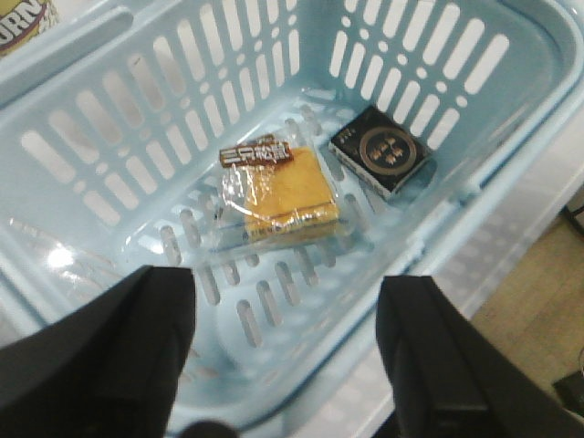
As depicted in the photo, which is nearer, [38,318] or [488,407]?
[488,407]

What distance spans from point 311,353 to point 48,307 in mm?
105

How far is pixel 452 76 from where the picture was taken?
1.072ft

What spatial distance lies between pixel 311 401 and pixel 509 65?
0.232 meters

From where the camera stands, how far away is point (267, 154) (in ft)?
1.150

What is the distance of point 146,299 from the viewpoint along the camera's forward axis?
0.100m

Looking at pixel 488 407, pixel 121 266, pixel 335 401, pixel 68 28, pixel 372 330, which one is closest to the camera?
pixel 488 407

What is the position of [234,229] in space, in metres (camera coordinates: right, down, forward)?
(-0.044, 0.023, 0.336)

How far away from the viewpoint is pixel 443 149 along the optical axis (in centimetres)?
37.6

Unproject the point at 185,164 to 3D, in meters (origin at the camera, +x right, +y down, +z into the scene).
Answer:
(-0.093, -0.030, 0.389)

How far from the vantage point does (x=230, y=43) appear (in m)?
0.336

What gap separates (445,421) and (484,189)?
0.143 m

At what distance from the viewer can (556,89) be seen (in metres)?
0.212

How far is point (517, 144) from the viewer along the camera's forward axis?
0.204m

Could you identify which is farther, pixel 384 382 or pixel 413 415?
pixel 384 382

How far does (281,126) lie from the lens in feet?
1.392

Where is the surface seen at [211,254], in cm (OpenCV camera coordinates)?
(-6.8, 4.6, 37.2)

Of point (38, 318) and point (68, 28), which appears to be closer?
point (38, 318)

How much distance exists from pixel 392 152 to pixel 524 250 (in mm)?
139

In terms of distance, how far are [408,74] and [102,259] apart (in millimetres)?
275

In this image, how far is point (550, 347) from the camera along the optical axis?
43.17 inches

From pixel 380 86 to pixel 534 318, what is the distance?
0.987 metres

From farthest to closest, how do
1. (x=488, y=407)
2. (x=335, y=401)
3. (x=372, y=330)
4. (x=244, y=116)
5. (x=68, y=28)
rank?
(x=244, y=116), (x=335, y=401), (x=68, y=28), (x=372, y=330), (x=488, y=407)
